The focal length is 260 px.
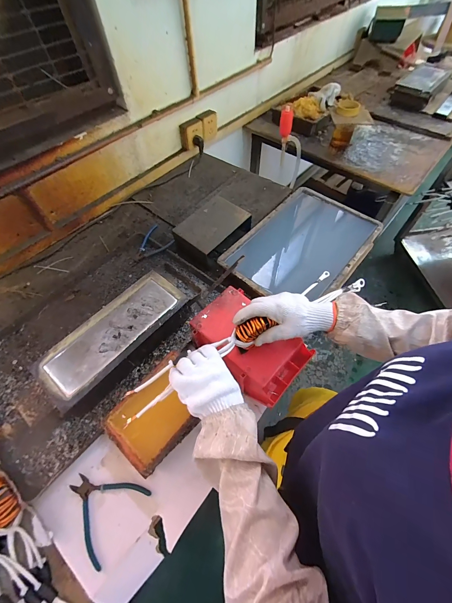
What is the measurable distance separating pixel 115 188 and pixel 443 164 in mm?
1591

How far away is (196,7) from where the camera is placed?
2.894ft

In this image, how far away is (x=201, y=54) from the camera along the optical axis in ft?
3.45

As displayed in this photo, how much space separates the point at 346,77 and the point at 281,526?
203.3 cm

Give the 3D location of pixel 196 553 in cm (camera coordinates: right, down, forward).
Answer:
(-11.9, 102.4, 104.6)

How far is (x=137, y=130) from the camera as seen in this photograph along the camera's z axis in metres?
0.86

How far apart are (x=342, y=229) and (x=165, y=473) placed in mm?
799

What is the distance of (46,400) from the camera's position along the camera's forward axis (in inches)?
19.84

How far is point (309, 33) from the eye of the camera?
1264mm

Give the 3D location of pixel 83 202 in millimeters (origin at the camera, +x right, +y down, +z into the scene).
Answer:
(-483, -333, 867)

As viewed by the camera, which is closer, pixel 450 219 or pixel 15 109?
pixel 15 109

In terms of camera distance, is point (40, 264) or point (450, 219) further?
point (450, 219)

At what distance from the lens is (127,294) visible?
0.62 meters

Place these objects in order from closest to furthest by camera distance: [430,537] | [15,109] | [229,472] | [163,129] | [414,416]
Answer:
[430,537]
[414,416]
[229,472]
[15,109]
[163,129]

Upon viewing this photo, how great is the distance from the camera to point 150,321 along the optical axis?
0.59 meters

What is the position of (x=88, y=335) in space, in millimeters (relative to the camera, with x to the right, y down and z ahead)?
(-303, 75, 564)

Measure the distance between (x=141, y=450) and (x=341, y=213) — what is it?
822 mm

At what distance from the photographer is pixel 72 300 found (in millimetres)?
704

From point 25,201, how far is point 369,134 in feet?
4.59

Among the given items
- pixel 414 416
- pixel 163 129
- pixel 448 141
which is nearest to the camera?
pixel 414 416

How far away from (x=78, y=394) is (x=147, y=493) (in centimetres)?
23.0

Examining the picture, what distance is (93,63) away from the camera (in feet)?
2.25

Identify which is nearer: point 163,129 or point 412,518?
point 412,518
